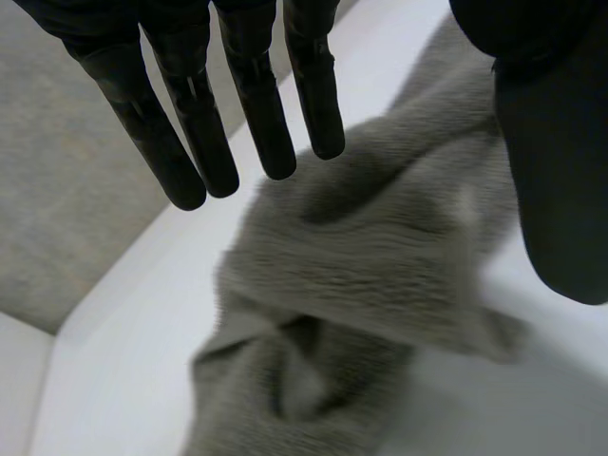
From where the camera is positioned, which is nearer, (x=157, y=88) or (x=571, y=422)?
(x=571, y=422)

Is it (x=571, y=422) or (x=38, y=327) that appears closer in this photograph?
(x=571, y=422)

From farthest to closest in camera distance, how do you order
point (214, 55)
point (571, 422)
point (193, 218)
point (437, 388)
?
point (214, 55)
point (193, 218)
point (437, 388)
point (571, 422)

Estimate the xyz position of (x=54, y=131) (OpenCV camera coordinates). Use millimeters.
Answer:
(-346, -138, 511)

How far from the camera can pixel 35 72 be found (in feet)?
1.586

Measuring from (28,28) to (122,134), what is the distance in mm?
159

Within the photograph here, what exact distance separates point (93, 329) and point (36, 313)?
160mm

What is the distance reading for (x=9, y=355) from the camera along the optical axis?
0.479 meters

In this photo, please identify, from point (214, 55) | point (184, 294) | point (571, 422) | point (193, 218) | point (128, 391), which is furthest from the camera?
point (214, 55)

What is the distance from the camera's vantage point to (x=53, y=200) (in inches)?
21.13

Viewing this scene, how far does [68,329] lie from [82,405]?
0.693ft

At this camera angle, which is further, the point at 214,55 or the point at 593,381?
the point at 214,55

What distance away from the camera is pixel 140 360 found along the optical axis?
361 millimetres

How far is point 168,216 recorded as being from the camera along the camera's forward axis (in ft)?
1.880

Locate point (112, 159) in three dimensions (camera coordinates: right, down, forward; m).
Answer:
(-0.287, -0.108, 0.554)

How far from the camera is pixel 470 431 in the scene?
0.156 metres

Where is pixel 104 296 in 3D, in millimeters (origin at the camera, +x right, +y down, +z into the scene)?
(-291, 95, 537)

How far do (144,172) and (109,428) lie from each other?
378mm

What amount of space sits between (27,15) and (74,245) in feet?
1.017

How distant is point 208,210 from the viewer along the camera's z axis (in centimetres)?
48.3

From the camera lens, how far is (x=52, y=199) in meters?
0.536

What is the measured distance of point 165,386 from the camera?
30.8cm

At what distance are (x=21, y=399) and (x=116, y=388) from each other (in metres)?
0.178
